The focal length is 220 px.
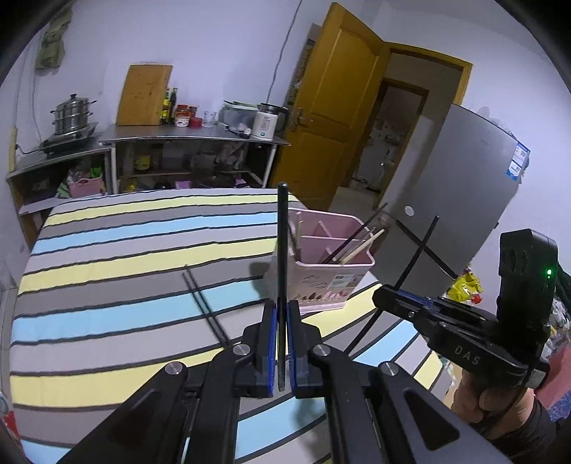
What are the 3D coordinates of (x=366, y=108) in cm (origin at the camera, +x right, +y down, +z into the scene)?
(76.2, -128.6, 160.6)

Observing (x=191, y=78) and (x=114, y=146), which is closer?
(x=114, y=146)

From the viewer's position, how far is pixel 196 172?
1.38 metres

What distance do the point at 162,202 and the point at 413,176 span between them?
116.78 inches

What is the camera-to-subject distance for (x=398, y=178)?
104.58 inches

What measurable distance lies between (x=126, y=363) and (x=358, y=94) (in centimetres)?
210.1

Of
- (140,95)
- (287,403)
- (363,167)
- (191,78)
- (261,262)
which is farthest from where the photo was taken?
(363,167)

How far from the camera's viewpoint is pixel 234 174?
152.3 centimetres

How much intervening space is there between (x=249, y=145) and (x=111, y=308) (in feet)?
5.48

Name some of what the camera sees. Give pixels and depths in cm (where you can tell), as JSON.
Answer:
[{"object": "grey fridge", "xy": [449, 193], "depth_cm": 83.5}, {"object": "steel counter", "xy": [193, 134], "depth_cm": 105.5}, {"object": "kettle", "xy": [266, 121], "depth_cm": 118.6}, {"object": "pink divided utensil holder", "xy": [322, 271], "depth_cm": 30.9}, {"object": "black chopstick", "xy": [282, 257], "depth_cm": 9.7}, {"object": "steamer pot", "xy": [71, 112]}]

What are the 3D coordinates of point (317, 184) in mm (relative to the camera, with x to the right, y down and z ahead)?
(322, -595, 1962)

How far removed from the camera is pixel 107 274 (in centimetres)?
28.7

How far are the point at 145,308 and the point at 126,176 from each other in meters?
1.30

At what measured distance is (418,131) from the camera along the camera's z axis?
7.165 feet

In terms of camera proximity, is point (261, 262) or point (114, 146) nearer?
point (261, 262)

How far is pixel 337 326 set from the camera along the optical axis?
14.08 inches

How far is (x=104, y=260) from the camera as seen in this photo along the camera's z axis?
0.30 metres

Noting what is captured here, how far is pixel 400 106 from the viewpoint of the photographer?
257.0 cm
